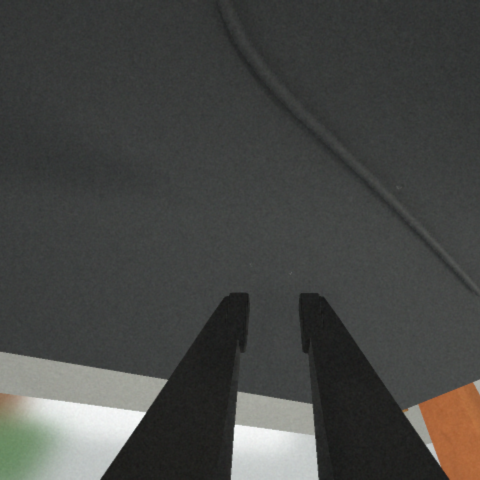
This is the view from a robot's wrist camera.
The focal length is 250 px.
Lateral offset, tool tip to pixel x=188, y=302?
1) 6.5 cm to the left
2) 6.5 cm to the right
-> 1
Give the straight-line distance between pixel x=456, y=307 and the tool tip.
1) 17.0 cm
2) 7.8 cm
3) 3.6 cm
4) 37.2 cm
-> 1
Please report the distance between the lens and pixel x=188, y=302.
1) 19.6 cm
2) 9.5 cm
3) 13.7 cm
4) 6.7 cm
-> 1
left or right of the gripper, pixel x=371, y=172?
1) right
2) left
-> 1
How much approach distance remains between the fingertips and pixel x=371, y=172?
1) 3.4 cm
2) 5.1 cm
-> 2
